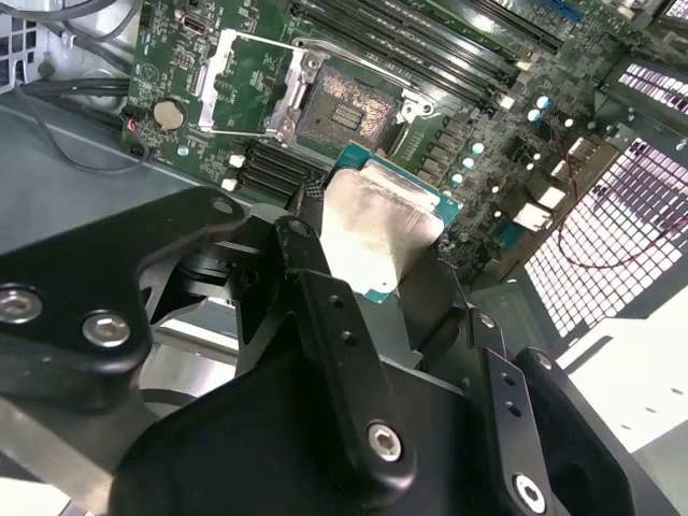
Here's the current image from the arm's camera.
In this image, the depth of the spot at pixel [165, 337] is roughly 21.3 centimeters.
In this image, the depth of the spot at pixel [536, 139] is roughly 30.1 centimeters.
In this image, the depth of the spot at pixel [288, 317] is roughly 8.9 centimeters.
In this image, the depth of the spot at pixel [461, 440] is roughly 7.9 centimeters.
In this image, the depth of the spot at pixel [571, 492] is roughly 8.8 centimeters.
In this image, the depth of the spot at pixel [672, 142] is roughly 23.7 centimeters.
